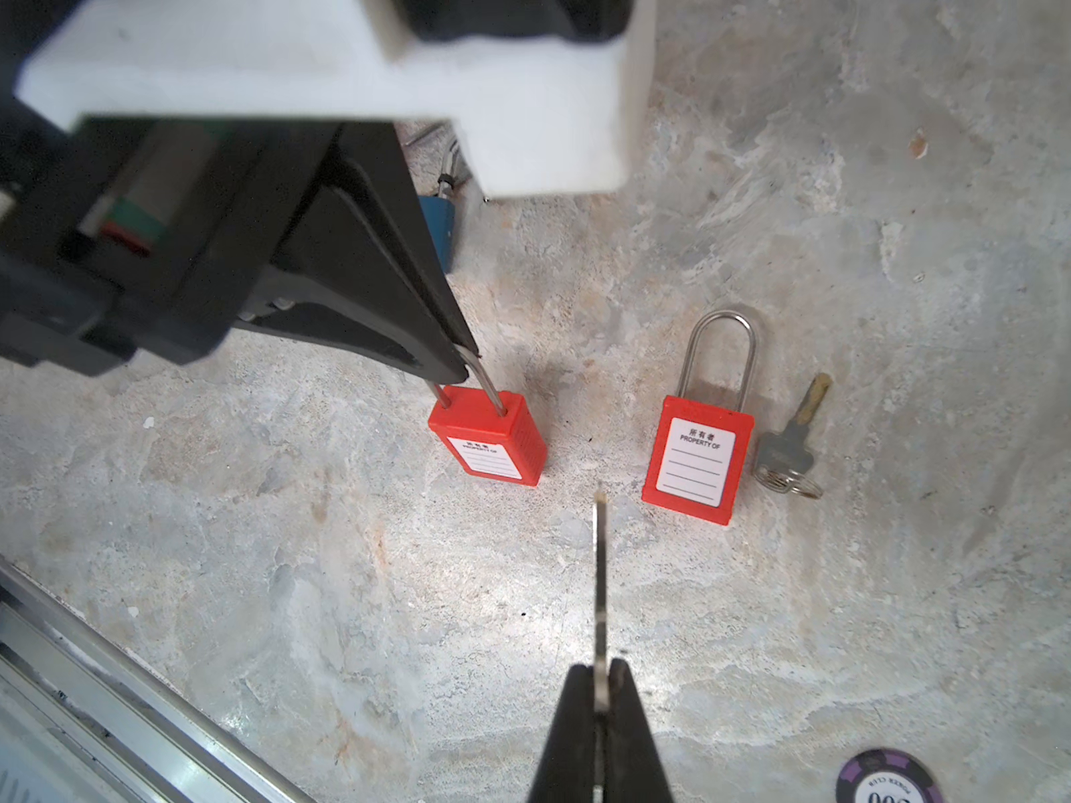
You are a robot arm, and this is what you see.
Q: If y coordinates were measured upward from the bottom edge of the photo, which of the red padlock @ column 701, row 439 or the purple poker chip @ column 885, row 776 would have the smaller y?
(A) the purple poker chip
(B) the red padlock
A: (A)
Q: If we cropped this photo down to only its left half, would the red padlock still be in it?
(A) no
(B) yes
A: (A)
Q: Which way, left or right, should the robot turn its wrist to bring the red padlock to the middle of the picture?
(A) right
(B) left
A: (A)
